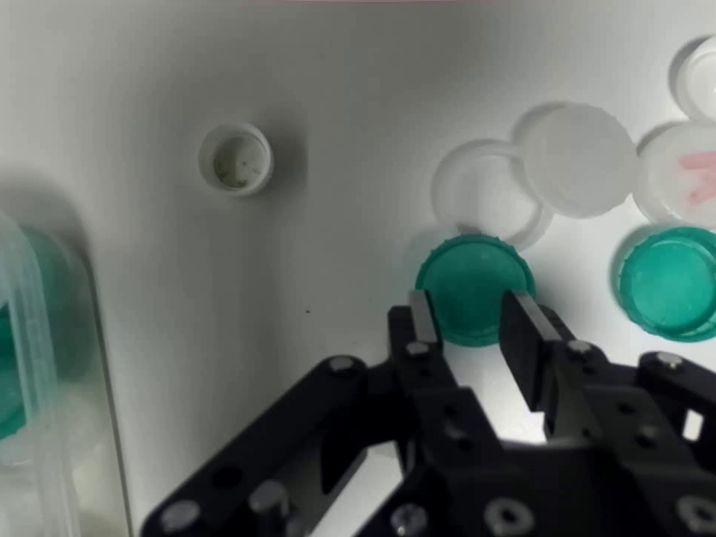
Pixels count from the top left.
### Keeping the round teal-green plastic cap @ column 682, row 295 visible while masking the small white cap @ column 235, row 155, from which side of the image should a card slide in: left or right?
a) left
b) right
a)

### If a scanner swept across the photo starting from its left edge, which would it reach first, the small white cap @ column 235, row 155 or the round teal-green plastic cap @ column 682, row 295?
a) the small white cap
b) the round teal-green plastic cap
a)

